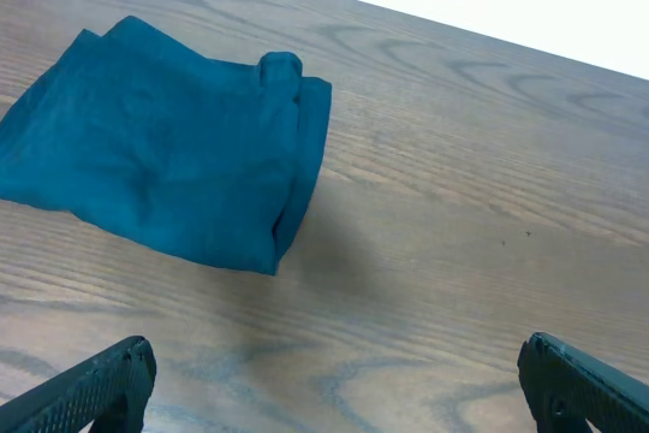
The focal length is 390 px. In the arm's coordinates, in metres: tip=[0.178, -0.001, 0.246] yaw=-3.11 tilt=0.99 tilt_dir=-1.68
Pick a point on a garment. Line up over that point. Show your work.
Garment: at (160, 140)
Where the gripper would land: (268, 415)
Gap right in the picture ≈ -0.130 m
Gap up in the picture ≈ 0.240 m
Picture right, in the arm's axes = (cos(yaw), sin(yaw)) = (cos(-3.11), sin(-3.11)) = (-1.000, -0.032)
Picture up, in the arm's axes = (-sin(yaw), cos(yaw)) = (0.032, -1.000)
Move = gap right · picture right + gap up · picture up = -0.130 · (-1.000, -0.032) + 0.240 · (0.032, -1.000) = (0.138, -0.236) m
New position = tip + move = (0.178, -0.001) + (0.138, -0.236) = (0.316, -0.237) m
Length of the move = √(0.138² + (-0.236)²) = 0.273 m
Lined up to begin with (within 0.02 m)? 0.273 ≥ 0.02, so no
